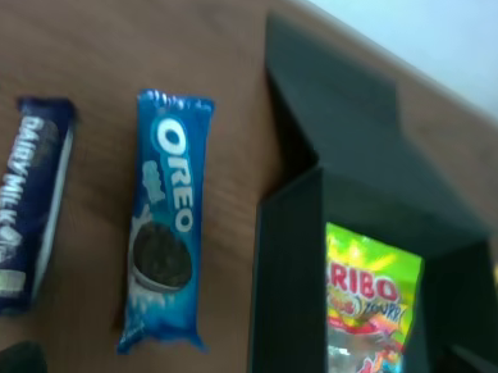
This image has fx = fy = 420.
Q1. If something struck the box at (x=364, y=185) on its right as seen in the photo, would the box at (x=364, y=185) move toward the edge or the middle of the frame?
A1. the middle

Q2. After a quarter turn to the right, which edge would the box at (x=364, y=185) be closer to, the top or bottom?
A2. bottom

